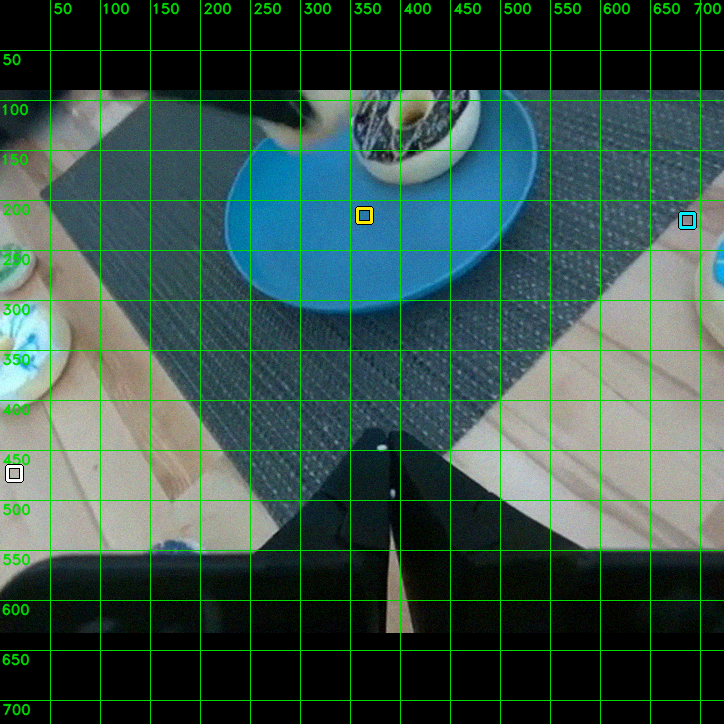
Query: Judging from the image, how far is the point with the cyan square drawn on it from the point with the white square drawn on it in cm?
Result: 45.0 cm
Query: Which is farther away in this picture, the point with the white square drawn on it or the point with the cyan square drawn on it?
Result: The point with the white square drawn on it
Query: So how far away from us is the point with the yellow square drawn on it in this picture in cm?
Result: 33.1 cm
